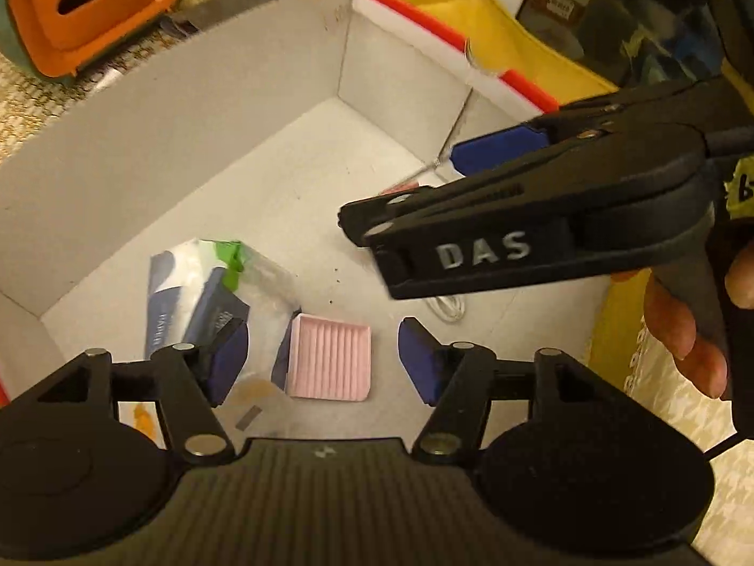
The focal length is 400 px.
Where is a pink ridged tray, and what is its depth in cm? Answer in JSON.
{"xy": [331, 356], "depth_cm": 20.8}
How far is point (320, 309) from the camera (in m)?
0.23
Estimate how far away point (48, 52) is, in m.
0.25
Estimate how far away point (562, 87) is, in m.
0.46
